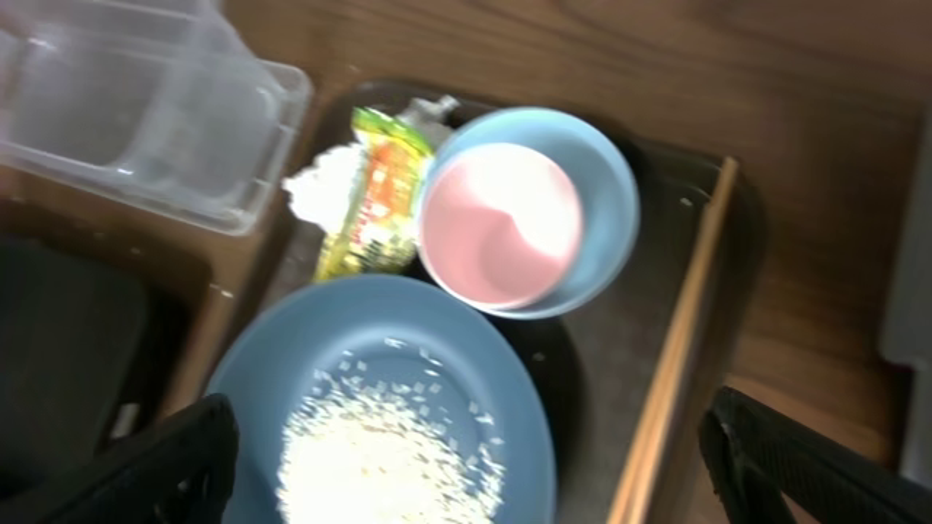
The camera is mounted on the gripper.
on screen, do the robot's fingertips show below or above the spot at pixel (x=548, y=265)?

In the shot, the robot's fingertips are below the spot at pixel (x=548, y=265).

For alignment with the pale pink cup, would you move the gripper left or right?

The answer is right.

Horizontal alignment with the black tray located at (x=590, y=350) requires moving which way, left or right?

Right, as far as I can tell.

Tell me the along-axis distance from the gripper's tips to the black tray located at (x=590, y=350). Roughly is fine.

160 mm in the pointing direction.

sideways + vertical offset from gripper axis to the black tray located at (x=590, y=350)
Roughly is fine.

Move the gripper 75 mm to the right and 93 mm down.

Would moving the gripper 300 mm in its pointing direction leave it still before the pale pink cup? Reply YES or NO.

NO

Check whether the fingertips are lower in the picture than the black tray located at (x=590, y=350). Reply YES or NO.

YES.

